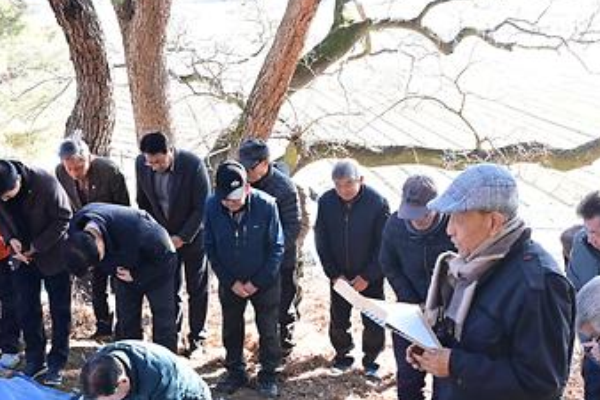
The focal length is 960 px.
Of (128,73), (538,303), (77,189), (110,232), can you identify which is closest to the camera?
(538,303)

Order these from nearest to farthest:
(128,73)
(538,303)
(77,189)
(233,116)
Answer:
(538,303) < (77,189) < (128,73) < (233,116)

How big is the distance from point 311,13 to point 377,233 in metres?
2.66

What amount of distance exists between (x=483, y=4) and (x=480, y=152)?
1690 millimetres

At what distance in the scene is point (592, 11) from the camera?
10.0m

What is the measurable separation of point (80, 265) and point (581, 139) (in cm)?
814

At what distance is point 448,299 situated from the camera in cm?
333

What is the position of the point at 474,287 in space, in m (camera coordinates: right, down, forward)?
(0.55, 0.28, 3.10)

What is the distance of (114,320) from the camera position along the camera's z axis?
7251 mm

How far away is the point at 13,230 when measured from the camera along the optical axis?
19.2 ft

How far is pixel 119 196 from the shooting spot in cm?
646

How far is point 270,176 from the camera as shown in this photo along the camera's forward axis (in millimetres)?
6616

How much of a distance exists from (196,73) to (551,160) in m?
3.88

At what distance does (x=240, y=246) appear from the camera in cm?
597

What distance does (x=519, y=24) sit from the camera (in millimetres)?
10286

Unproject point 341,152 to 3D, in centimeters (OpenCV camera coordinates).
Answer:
(44, -50, 1056)

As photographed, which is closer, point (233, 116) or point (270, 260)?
point (270, 260)

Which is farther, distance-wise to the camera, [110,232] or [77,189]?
[77,189]

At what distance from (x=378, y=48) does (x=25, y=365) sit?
5980 mm

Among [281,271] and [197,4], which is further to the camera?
[197,4]

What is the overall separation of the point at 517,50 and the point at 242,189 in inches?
210

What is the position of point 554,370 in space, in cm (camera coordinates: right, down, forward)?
(78, 53, 299)

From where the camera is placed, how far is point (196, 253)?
21.5 ft
